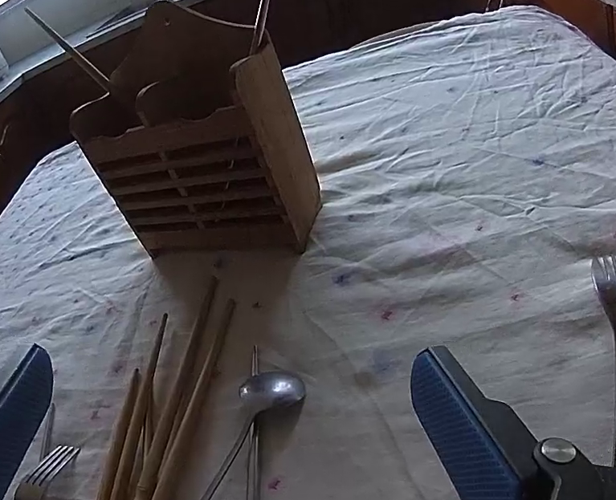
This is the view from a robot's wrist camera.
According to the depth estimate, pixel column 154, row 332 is 331 millimeters from the camera.
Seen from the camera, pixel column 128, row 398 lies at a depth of 285 millimeters.
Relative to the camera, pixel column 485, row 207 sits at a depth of 325 millimeters.
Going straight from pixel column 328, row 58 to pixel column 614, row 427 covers 557 millimeters.
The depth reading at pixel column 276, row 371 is 277 millimeters.
